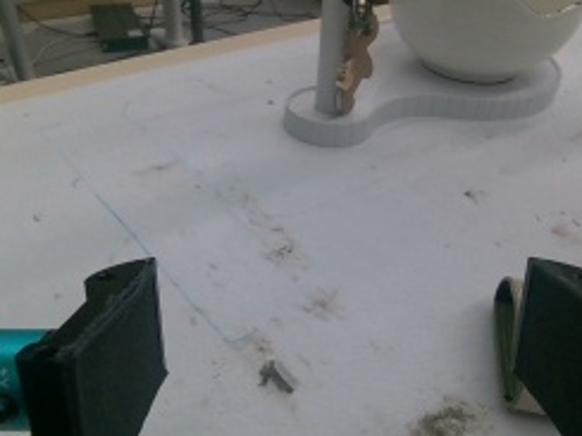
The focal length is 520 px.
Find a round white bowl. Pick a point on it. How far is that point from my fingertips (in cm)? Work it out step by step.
Where the fingertips would meet: pixel (337, 320), depth ~ 11.4 cm
Round white bowl: pixel (480, 41), depth ~ 33.6 cm
Forward = object depth - fingertip depth = 33.6 - 11.4 = 22.2 cm
Right of the fingertips ~ 11.2 cm
Down from the fingertips ~ -16.7 cm
Straight-line distance = sqrt(forward**2 + right**2 + down**2) = sqrt(22.2**2 + 11.2**2 + (-16.7)**2) = 30.0 cm
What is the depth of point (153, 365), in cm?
9.8
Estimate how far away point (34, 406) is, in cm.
7.1
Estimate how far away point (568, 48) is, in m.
0.48
